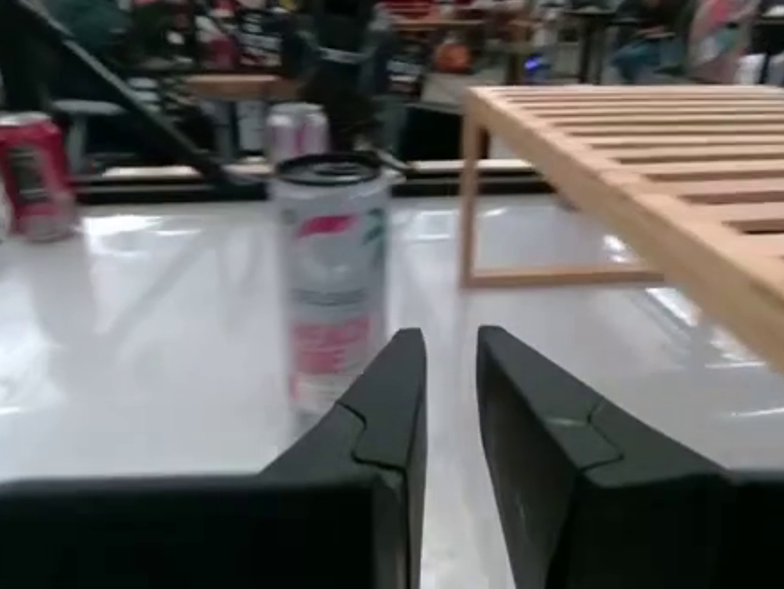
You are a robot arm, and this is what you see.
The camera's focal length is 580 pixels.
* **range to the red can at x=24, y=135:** 0.581 metres.
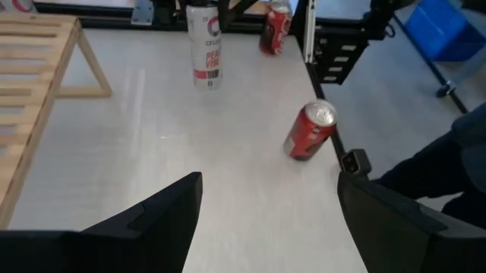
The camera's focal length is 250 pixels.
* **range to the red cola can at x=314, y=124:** 0.392 metres.
